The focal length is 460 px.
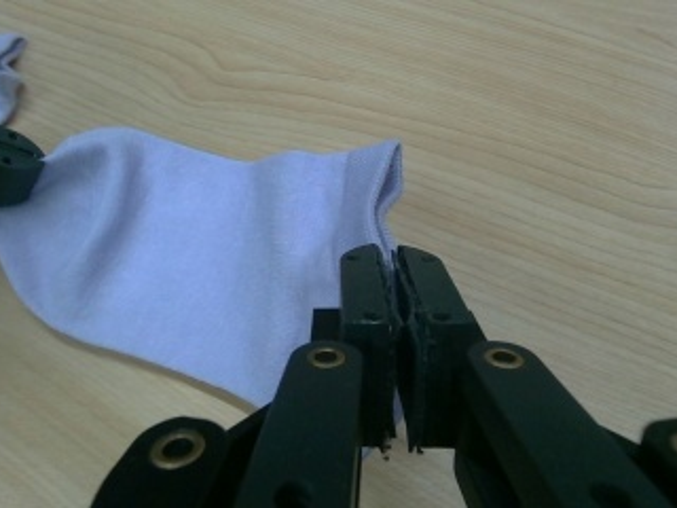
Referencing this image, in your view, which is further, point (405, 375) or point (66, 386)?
point (66, 386)

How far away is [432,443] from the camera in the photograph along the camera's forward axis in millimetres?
76

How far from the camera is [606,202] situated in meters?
0.18

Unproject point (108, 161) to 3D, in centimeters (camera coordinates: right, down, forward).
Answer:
(-8.8, -3.5, 17.7)

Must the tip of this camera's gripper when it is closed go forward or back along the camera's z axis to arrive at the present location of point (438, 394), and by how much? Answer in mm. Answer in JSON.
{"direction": "back", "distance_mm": 37}

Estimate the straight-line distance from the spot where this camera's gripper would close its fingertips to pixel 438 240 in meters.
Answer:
0.08

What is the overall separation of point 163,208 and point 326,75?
110 mm

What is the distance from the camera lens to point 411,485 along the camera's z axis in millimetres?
141

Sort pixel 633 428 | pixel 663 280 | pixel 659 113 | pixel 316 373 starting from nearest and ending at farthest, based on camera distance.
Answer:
pixel 316 373 < pixel 633 428 < pixel 663 280 < pixel 659 113

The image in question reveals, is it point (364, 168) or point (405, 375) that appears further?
point (364, 168)

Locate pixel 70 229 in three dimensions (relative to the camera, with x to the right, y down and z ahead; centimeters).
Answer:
(-10.2, -0.9, 17.7)

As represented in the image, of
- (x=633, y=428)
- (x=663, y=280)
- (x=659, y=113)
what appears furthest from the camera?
(x=659, y=113)

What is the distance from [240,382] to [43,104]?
0.650ft

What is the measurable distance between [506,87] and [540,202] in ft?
0.22

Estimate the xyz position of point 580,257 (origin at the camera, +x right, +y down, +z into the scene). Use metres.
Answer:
(0.092, 0.001, 0.172)

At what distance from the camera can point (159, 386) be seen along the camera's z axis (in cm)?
16.5

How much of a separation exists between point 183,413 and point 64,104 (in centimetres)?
18.5

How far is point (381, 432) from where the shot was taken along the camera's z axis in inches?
3.03

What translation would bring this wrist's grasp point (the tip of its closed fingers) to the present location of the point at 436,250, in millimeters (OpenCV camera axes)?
(28, -8, 68)

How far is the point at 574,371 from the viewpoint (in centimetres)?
15.3

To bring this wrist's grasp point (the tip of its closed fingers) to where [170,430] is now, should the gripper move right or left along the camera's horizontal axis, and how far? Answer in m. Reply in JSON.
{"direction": "left", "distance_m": 0.032}

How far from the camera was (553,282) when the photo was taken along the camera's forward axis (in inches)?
6.64

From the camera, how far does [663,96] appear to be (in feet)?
0.68

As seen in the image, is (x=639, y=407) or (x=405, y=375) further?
(x=639, y=407)

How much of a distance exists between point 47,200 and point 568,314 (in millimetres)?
199

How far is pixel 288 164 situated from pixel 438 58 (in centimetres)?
11.5

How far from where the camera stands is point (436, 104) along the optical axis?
0.22 m
